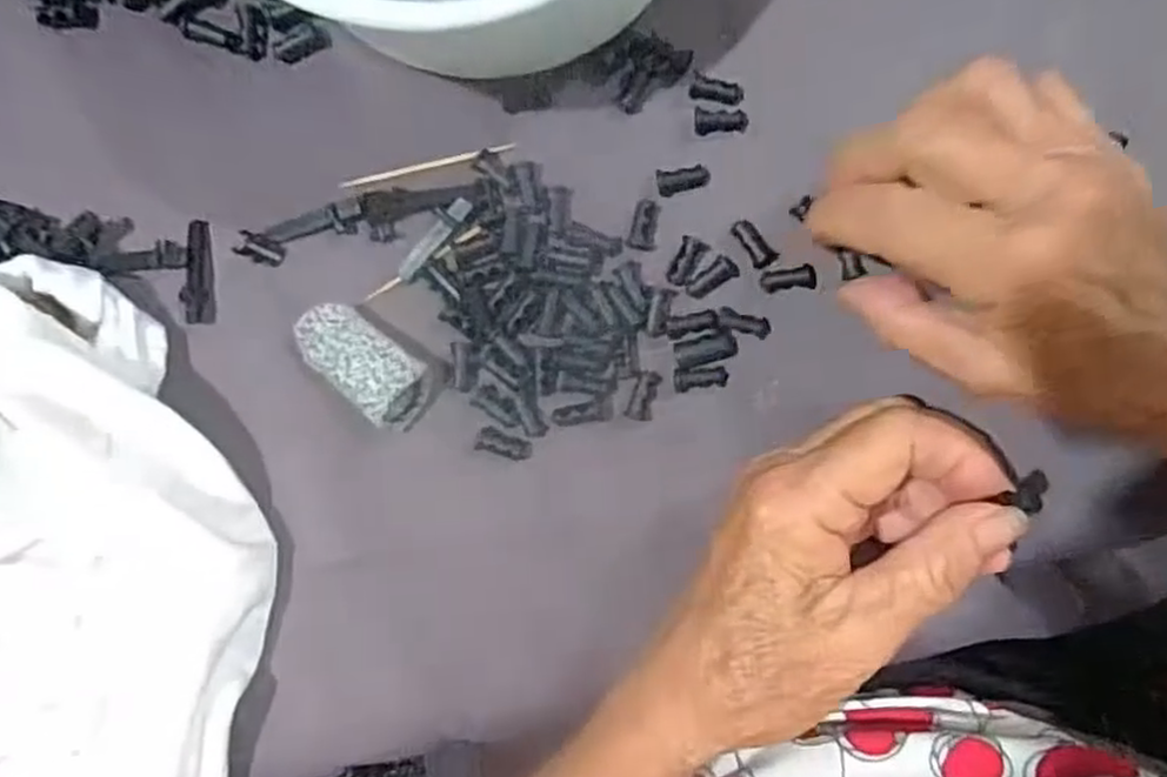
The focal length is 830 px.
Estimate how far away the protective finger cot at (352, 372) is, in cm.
27.7
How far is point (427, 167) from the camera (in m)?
0.277
